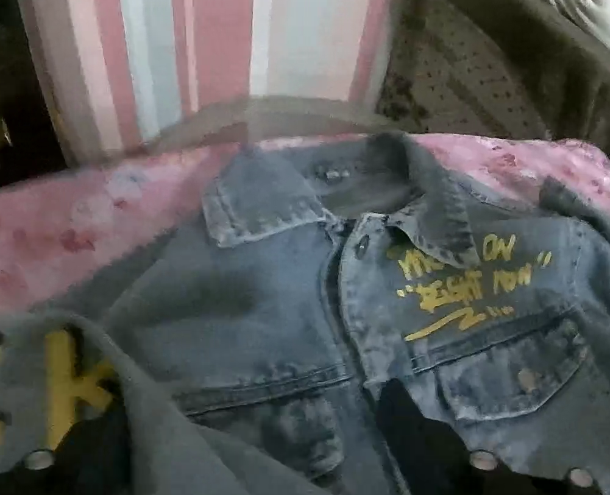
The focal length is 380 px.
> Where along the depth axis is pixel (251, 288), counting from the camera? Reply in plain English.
Its depth is about 7.7 inches.
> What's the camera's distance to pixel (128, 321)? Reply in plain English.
6.7 inches.
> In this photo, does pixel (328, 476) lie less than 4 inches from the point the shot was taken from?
No
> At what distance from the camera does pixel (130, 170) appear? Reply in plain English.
11.4 inches, roughly.
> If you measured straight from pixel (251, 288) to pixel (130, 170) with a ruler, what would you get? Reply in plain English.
Roughly 6.9 inches in a straight line.
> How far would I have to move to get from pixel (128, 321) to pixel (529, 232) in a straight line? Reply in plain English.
Looks like 11.2 inches.
